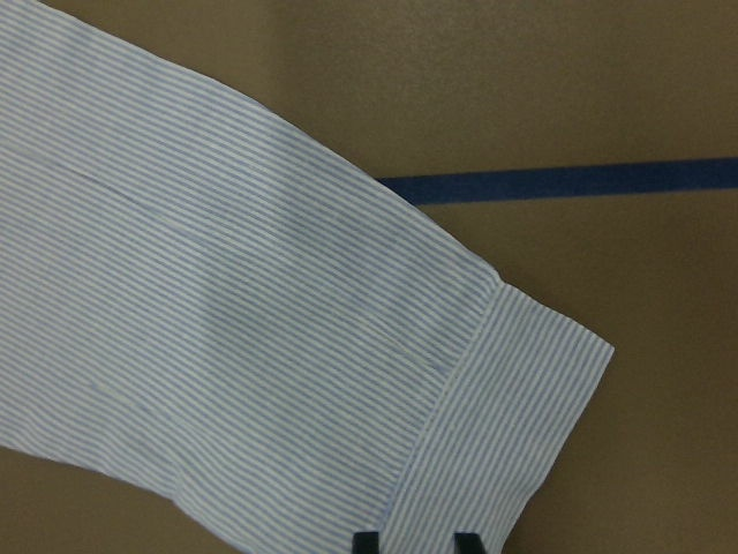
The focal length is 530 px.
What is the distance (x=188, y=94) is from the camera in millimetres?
190

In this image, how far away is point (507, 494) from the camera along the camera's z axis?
17.9 cm

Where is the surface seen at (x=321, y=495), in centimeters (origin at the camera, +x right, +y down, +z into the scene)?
(-1.7, 7.4, 17.9)

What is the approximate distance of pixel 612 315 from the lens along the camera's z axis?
0.580 feet

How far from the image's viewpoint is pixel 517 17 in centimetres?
17.8

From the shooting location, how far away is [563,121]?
0.580ft

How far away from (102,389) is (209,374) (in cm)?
4.2

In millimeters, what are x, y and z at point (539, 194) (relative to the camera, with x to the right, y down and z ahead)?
(56, -27, 178)

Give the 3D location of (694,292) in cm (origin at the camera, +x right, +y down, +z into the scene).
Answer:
(10.6, 0.6, 17.4)

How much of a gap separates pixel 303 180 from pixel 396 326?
0.06 meters

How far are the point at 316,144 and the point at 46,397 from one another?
13.7 centimetres

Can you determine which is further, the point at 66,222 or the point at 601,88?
the point at 66,222

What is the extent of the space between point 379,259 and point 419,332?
1.13 inches

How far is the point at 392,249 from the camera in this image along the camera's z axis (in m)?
0.18

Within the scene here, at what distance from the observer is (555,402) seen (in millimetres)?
178

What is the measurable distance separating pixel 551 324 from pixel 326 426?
8.4cm

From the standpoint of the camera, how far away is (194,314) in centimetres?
19.2

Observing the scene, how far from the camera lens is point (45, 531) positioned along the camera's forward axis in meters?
0.20

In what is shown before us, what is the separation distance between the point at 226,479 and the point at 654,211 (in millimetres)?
170
